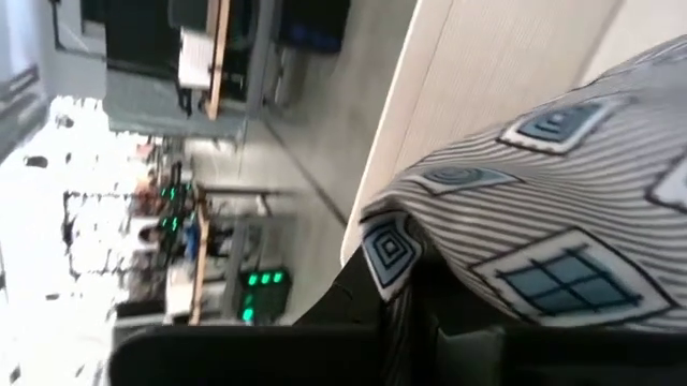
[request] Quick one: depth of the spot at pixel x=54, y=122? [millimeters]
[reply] 3711 mm
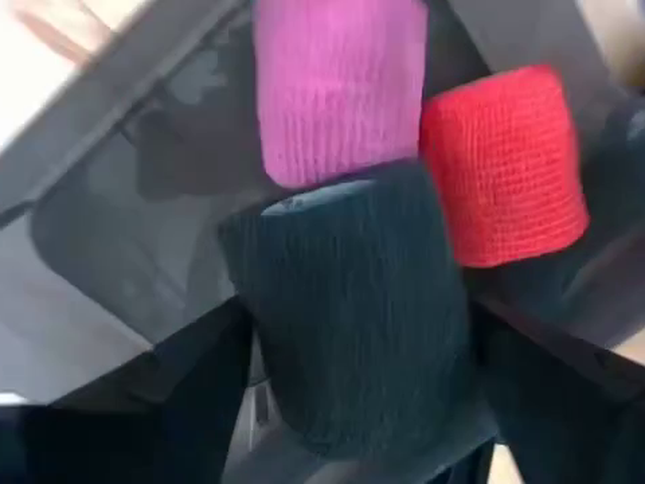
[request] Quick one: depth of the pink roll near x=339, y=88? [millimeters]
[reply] 96 mm
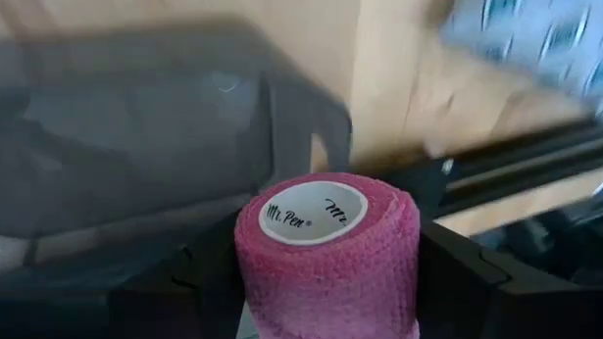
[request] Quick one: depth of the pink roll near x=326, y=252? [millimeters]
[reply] 69 mm
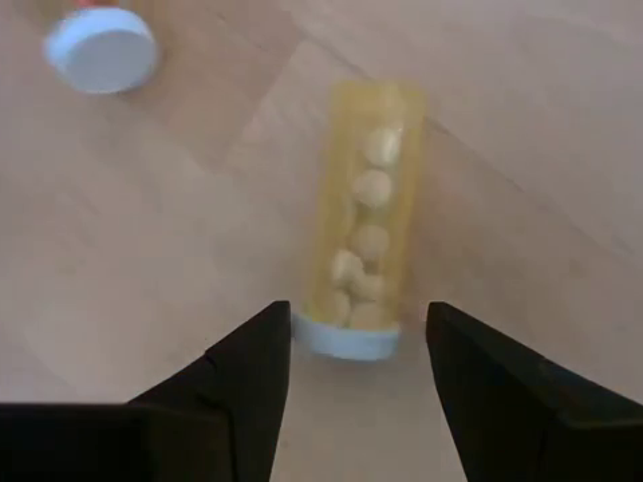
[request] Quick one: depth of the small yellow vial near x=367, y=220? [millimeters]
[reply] 121 mm
